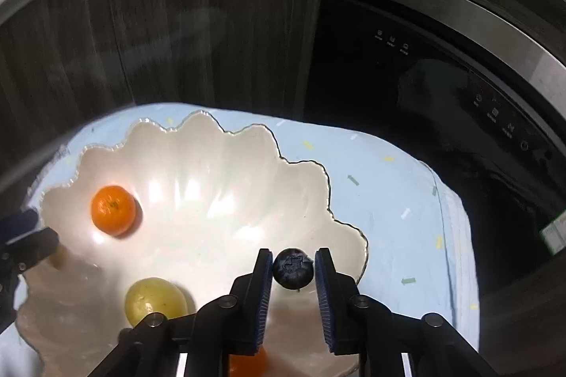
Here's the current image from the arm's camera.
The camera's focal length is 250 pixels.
I'd like to know the width of the blueberry at (293, 268). Reply in plain English. The blueberry at (293, 268) is roughly 2.0 cm across.
Compare the blueberry at (293, 268) with the white scalloped bowl at (218, 194): which one is closer to the camera? Reply in plain English. Measured from the camera, the closer of the blueberry at (293, 268) and the white scalloped bowl at (218, 194) is the blueberry.
